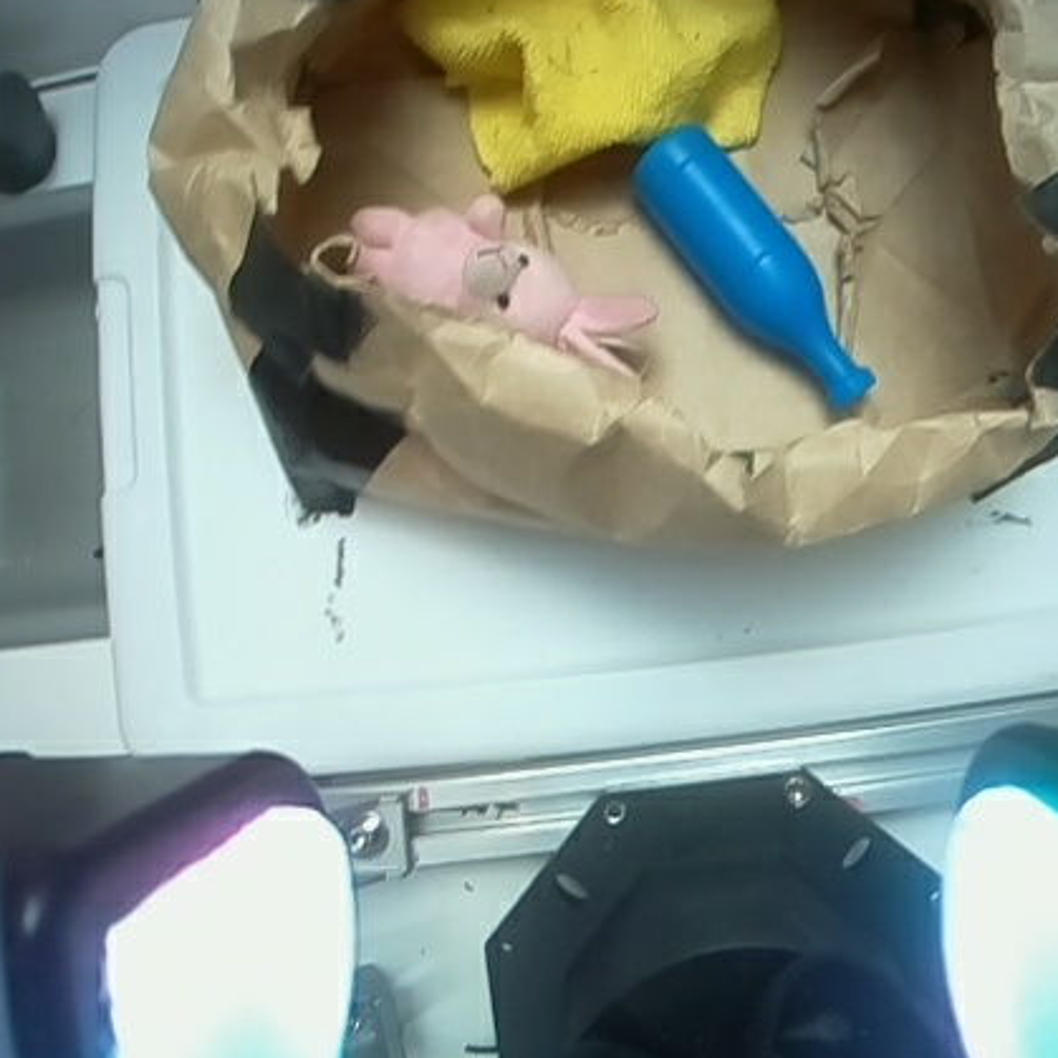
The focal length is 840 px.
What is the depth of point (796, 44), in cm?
30.3
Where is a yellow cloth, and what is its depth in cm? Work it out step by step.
Position in the image: (579, 49)
Edges: (435, 63), (778, 40)
Span in the image = √((778 - 435)² + (63 - 40)²) = 344 px
Actual span ≈ 12.1 cm
Depth = focal length × actual span / span in the image = 840 × 12.1 / 344 = 29.5 cm
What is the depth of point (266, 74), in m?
0.218
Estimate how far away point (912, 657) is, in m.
0.307
